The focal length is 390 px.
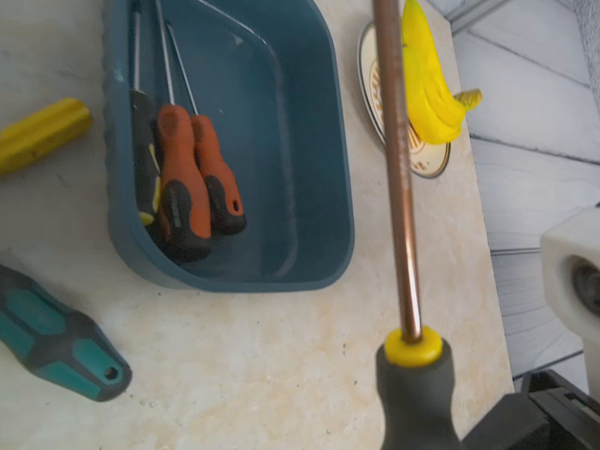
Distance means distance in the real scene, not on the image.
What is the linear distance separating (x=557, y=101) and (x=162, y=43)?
60.7 cm

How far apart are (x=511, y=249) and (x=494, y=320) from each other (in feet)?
0.43

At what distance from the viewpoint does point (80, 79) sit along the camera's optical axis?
0.29m

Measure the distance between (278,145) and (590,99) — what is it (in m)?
0.55

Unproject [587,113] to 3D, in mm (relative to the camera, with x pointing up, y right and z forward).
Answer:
(180, 479, 566)

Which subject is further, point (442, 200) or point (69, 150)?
point (442, 200)

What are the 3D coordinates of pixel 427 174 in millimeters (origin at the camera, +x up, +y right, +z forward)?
(68, 184, 537)

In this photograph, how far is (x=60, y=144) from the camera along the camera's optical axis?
270 millimetres

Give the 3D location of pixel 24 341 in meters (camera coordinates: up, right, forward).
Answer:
(-0.053, -0.124, 0.220)

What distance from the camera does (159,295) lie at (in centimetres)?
28.8

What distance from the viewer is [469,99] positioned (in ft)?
1.80

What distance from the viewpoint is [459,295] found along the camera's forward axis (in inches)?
21.79

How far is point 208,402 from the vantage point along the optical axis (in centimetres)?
29.0

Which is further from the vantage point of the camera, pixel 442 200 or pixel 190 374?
pixel 442 200

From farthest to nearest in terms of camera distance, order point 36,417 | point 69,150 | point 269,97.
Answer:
1. point 269,97
2. point 69,150
3. point 36,417

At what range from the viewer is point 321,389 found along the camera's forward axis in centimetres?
35.1

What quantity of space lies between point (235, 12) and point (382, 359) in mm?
355

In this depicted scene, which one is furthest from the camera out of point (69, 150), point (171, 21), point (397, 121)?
point (171, 21)

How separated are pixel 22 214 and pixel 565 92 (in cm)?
71.5

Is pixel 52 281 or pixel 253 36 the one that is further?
pixel 253 36

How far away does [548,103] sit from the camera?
60.9 cm

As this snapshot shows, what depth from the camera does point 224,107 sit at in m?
0.35

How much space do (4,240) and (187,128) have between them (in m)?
0.11
